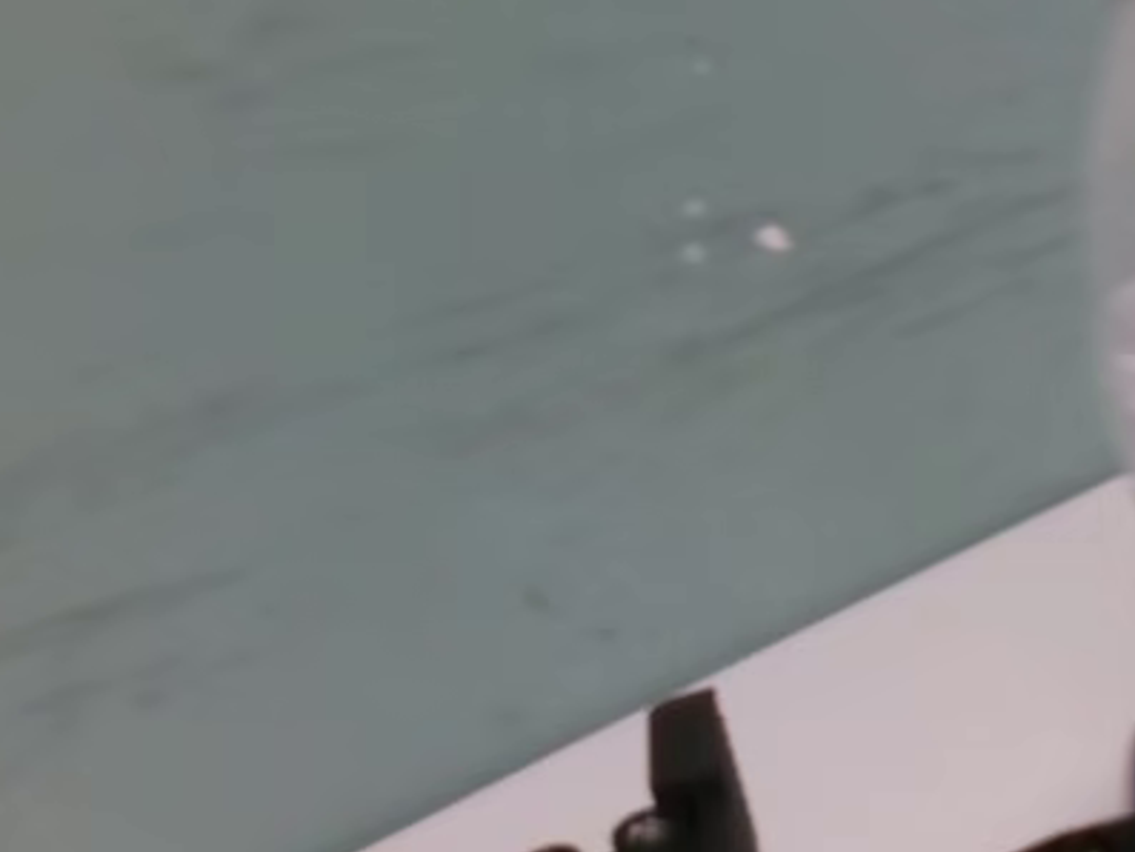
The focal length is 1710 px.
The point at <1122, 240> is 17.3 cm above the table.
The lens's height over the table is 24.8 cm.
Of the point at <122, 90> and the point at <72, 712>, the point at <72, 712> is lower.
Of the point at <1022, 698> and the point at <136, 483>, the point at <136, 483> is higher.
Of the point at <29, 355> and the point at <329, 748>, the point at <29, 355> is higher.
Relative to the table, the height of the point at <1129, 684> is 0.0 cm.
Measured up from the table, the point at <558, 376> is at 10.8 cm.
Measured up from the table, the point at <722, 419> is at 7.5 cm.
